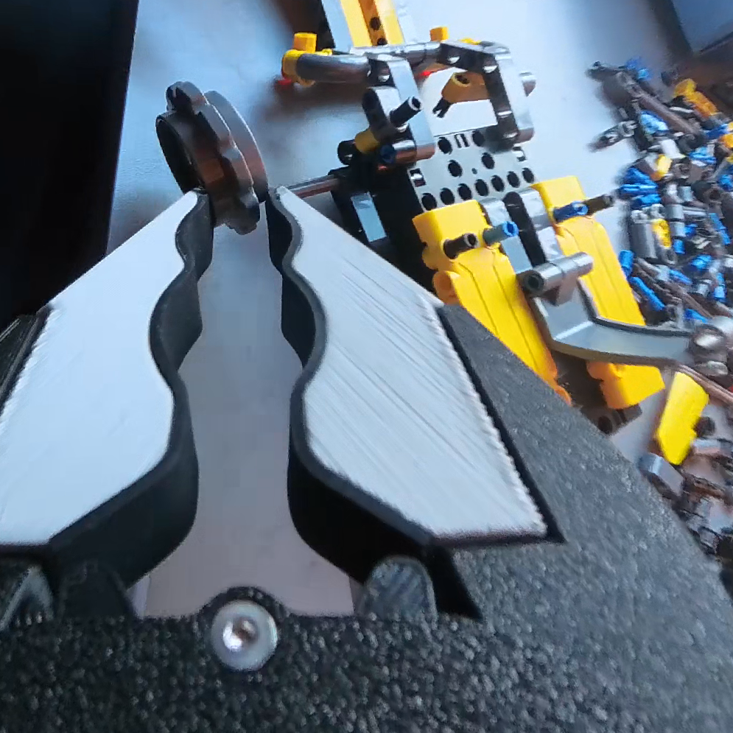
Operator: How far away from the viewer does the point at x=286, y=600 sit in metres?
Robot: 0.164 m.
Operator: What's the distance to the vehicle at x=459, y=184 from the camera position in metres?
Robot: 0.186 m.
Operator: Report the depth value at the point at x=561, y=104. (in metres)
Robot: 0.269 m.
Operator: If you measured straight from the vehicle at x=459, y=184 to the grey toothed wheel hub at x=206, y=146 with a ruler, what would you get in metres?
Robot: 0.089 m.
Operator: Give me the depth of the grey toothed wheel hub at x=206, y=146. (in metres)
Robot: 0.124 m.
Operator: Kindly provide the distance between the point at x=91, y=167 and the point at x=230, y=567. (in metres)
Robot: 0.180 m.
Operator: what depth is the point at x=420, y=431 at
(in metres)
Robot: 0.081 m.
